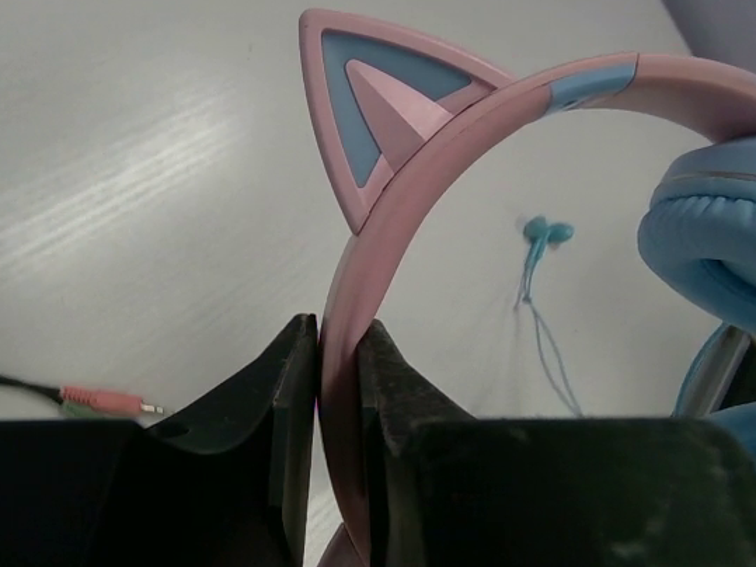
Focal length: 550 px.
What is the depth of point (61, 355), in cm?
23.0
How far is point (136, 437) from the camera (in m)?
0.039
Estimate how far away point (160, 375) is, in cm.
24.8
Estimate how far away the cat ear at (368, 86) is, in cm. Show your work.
Physical size ≈ 4.0 cm
Edges: (302, 18), (423, 144)
Apparent size = √((423 - 302)² + (144 - 18)²) = 175 px
Depth = focal length · physical size / apparent size = 550 · 4.0 / 175 = 12.6 cm
